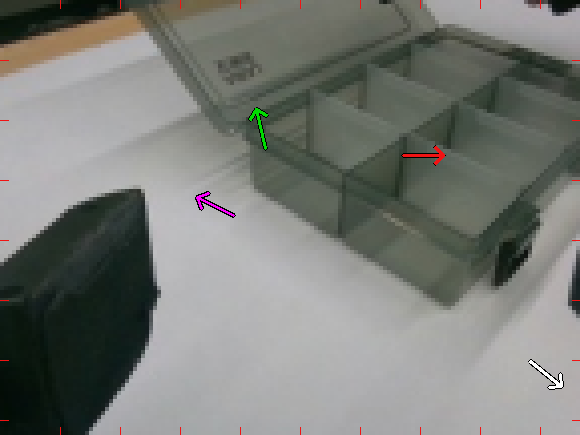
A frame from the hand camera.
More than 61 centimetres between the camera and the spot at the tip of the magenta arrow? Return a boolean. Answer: false
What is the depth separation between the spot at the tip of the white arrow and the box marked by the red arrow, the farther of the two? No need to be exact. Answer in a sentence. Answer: The depth offset of the box marked by the red arrow relative to the spot at the tip of the white arrow is 5 centimetres.
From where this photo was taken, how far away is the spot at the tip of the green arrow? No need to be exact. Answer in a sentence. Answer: The z-distance from the camera to the spot at the tip of the green arrow is 29 centimetres.
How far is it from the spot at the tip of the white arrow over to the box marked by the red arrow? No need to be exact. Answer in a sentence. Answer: Between the spot at the tip of the white arrow and the box marked by the red arrow, the distance is 11 centimetres.
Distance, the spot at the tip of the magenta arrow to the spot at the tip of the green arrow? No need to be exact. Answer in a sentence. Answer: The actual distance between the spot at the tip of the magenta arrow and the spot at the tip of the green arrow is close to 6 centimetres.
